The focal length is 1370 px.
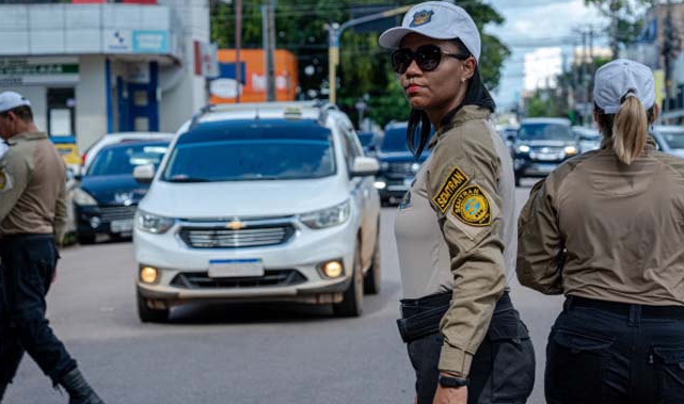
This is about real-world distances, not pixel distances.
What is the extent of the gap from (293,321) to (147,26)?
3186 cm

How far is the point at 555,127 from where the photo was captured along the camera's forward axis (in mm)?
39932

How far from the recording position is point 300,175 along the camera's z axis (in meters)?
12.3

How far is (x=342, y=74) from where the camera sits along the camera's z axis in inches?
2793

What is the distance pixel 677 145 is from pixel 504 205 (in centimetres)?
2760

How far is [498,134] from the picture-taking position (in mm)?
3783

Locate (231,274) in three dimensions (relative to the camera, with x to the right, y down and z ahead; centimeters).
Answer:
(-91, 59, 1119)

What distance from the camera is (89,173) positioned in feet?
73.9

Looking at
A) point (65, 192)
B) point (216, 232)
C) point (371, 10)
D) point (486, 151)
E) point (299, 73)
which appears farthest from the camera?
point (299, 73)

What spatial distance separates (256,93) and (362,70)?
5.70 metres

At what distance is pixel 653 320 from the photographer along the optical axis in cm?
389

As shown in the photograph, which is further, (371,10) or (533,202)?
(371,10)

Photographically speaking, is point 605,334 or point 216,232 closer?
point 605,334

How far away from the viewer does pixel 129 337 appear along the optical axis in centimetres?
1100

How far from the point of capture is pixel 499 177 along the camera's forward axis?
3.64 metres

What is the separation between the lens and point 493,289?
3.52 m

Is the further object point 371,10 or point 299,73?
point 299,73

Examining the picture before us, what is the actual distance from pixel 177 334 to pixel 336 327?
130 centimetres

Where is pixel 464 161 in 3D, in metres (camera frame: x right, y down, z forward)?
(0.32, -0.11, 3.58)

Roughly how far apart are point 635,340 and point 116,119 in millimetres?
42255

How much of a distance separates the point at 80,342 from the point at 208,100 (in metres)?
41.4

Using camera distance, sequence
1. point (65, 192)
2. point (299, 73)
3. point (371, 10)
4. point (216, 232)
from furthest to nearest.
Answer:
point (299, 73) > point (371, 10) > point (216, 232) > point (65, 192)

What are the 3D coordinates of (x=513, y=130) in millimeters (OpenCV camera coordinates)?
(7338, -3055, 58886)
